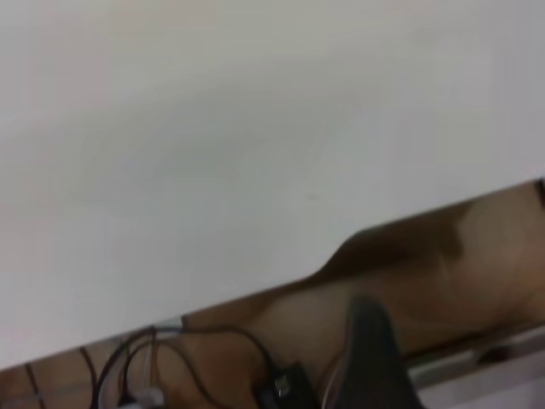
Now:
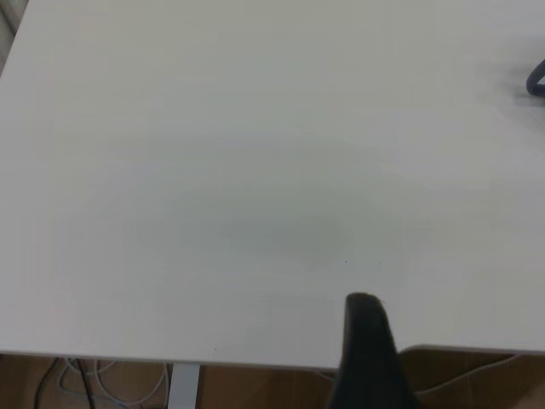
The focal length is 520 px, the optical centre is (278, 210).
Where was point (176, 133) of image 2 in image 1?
[36, 88]
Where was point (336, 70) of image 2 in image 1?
out of view
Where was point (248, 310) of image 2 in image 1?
[185, 257]
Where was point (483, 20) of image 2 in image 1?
out of view
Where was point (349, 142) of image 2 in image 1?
[232, 38]
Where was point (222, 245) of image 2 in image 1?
[135, 200]
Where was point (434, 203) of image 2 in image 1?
[340, 80]
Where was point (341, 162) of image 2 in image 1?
[231, 64]
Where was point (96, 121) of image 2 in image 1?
out of view
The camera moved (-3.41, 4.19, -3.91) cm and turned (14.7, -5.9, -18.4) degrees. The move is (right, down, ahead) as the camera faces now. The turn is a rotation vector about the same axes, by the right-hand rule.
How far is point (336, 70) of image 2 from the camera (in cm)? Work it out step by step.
In image 1: out of view, so can't triangulate
Depth by eye ≈ 59.3 cm
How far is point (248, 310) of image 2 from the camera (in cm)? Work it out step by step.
In image 1: (185, 257)
Lens distortion: small
Corrected for the turn = (185, 257) rotated by (-14.7, 5.9, 18.4) degrees = (203, 369)
Shift in y = 369 − 310 = 59 px
Pixels from centre = 369 − 210 = 159 px
Depth = (focal length × move down − pixels from centre × move ahead) ÷ shift = (520 × 4.19 − 159 × (-3.91)) ÷ 59 = (2178.8 − (-621.69)) ÷ 59 = 2800.49 ÷ 59 = 47.5 cm
